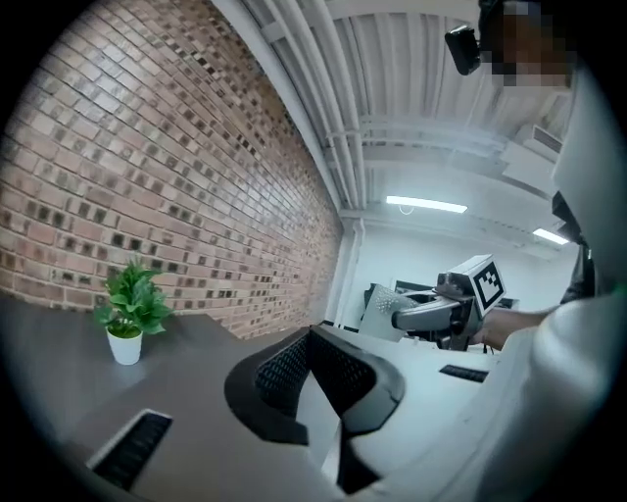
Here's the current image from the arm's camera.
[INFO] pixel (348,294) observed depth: 118 in
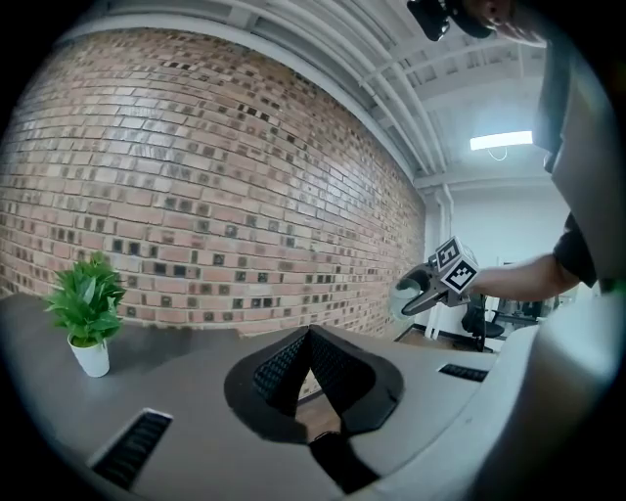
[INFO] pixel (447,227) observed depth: 75 in
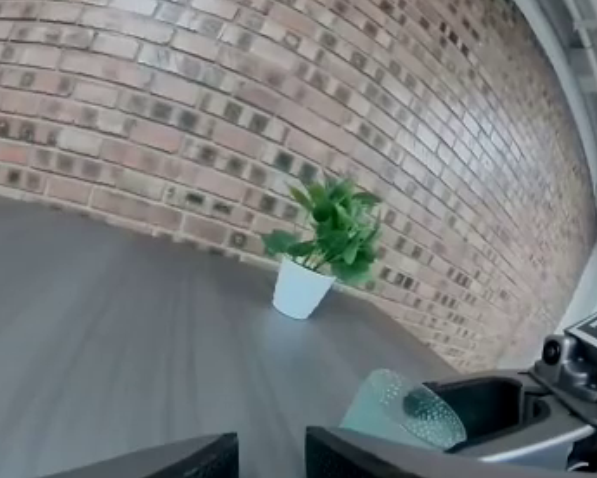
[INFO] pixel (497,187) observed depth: 42 in
